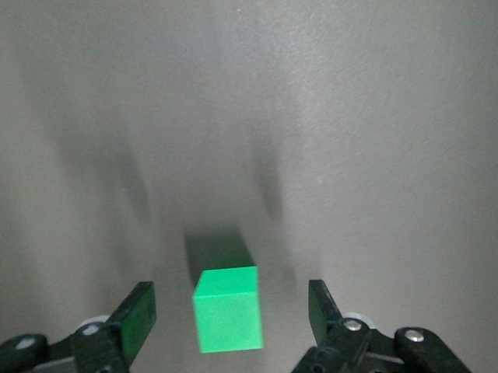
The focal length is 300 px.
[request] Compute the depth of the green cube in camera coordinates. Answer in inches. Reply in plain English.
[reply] It's about 6.3 inches away.
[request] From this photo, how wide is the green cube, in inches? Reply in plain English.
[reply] Maybe 1.4 inches.
